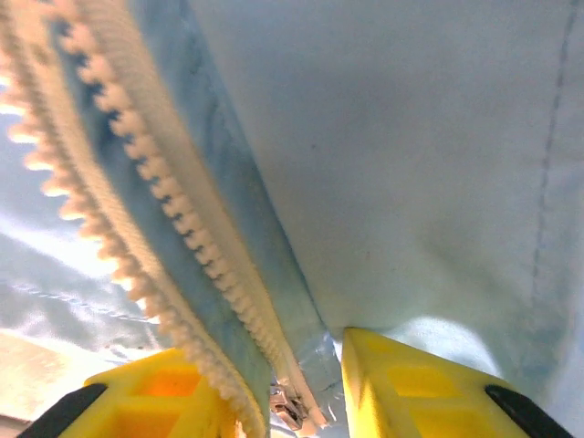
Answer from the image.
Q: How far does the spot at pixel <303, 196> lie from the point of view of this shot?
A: Depth: 7.4 centimeters.
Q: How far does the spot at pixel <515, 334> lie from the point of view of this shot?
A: Depth: 8.8 centimeters.
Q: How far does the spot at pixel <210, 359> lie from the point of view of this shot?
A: Depth: 6.8 centimeters.
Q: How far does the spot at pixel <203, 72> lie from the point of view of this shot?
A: Depth: 6.3 centimeters.
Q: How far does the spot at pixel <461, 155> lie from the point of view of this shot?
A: Depth: 6.6 centimeters.
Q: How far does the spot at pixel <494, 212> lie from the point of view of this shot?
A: Depth: 7.1 centimeters.
